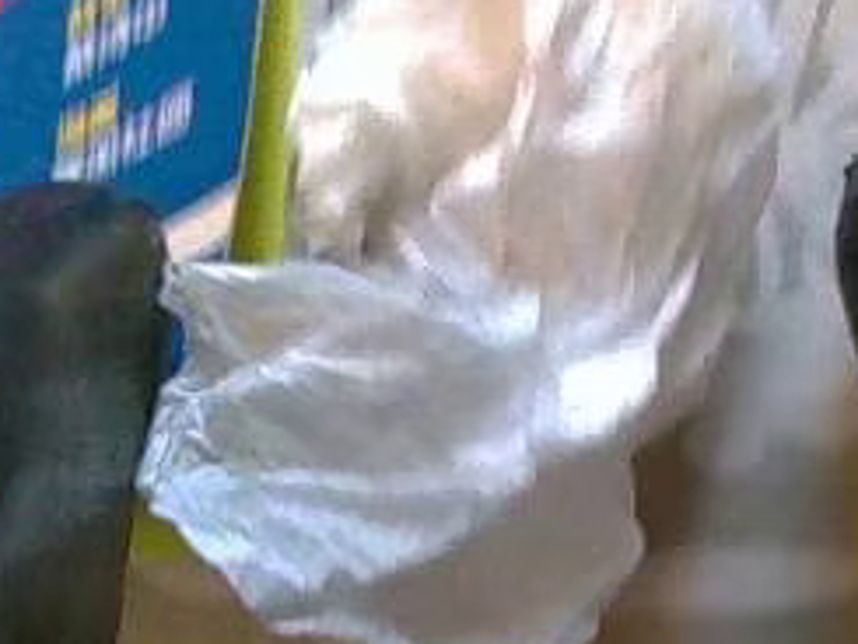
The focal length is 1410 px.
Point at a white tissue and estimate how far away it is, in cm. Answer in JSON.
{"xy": [404, 421], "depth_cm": 8.8}
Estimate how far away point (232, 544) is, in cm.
8.8
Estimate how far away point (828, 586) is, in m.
0.110
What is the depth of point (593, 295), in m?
0.093
